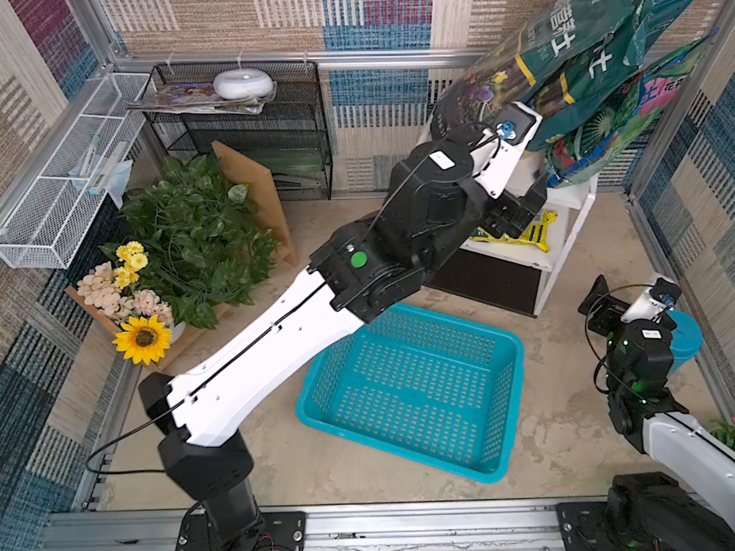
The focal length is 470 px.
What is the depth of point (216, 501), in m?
0.478
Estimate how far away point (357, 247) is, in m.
0.428
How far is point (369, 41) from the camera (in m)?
0.942
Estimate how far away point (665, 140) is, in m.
1.121
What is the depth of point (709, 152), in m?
0.980
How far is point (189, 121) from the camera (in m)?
1.060
